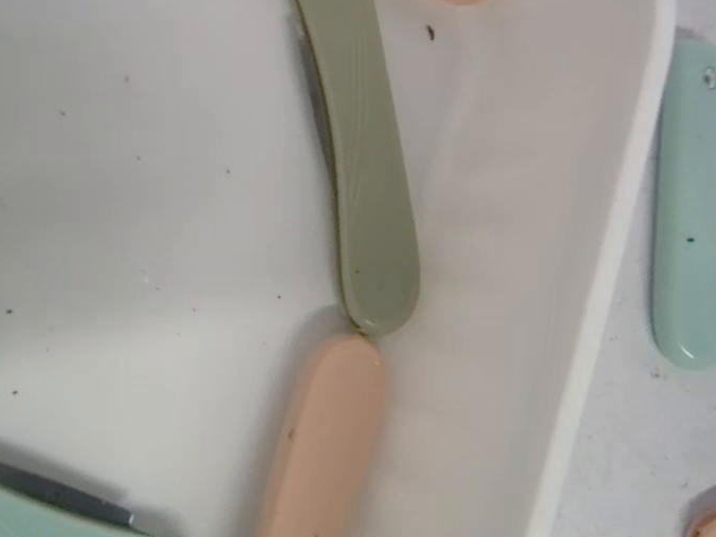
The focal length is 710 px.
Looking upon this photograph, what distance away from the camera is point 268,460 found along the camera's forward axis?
0.599ft

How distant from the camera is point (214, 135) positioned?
17.6 centimetres

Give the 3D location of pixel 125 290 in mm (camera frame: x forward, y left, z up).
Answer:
(167, 56, -5)

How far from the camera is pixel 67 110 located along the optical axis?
0.16 m

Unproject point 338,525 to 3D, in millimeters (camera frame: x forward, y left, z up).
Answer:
(176, 6, -57)

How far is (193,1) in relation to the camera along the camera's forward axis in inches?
6.82

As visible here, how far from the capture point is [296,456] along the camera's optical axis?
0.17 meters

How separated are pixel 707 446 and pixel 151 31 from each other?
20.9 cm

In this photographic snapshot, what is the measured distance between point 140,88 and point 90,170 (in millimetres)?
23

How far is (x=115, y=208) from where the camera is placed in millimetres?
166

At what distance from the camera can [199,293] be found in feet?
0.57

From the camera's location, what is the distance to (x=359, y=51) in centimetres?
18.7

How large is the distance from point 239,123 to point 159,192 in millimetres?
27

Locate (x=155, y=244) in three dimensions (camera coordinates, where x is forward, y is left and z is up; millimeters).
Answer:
(170, 50, 6)

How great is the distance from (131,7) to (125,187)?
1.64 inches

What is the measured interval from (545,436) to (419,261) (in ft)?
0.22

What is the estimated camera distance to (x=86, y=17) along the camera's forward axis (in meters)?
0.16
